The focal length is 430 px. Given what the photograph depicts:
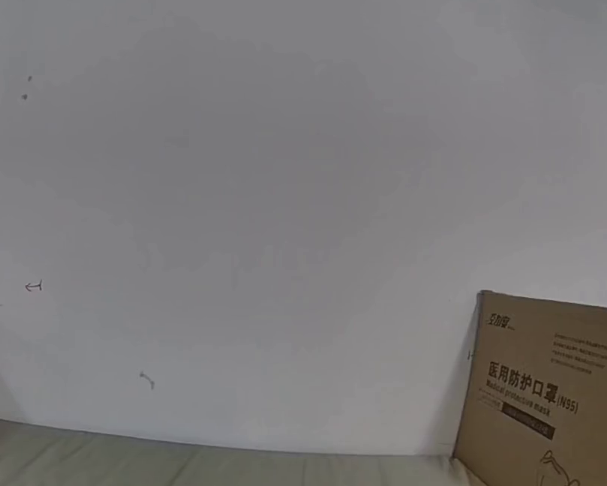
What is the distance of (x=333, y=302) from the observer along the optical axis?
1139 mm

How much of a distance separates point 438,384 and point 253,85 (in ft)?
3.250

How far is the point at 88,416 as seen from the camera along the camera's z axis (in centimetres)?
97.4

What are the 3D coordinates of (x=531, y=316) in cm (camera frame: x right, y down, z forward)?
(58.6, 15.8, 99.7)

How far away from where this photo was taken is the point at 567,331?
859 millimetres

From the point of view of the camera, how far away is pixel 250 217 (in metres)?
1.107

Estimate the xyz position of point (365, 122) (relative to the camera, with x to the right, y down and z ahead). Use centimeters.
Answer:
(18.5, -34.0, 119.5)

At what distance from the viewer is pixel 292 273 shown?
1121 millimetres

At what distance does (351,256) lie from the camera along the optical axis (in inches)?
45.61

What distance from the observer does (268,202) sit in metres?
1.120

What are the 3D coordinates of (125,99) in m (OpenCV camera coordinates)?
(-0.458, -0.408, 1.060)

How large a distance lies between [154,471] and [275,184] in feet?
2.552

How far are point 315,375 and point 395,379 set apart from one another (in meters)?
0.237

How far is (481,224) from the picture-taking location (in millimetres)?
1252

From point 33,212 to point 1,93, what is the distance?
394 mm

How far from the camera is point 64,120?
102.1 cm

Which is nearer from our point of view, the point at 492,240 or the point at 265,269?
the point at 265,269

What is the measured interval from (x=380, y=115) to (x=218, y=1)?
1.856ft

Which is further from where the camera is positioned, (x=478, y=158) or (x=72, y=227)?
(x=478, y=158)

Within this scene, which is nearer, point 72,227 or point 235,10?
point 72,227

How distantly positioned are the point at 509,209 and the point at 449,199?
22.5 centimetres
